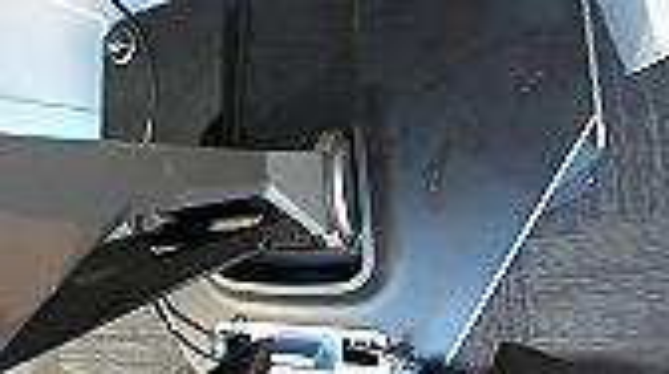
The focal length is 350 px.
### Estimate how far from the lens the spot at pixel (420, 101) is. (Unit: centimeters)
38.3 centimeters.

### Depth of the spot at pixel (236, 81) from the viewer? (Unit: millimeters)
492 millimeters.

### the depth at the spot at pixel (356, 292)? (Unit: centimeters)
39.2 centimeters.

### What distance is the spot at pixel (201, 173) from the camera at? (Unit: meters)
0.184 meters.

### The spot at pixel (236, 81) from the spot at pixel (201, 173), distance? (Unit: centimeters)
34.5 centimeters.

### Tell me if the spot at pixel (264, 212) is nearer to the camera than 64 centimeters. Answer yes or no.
Yes.

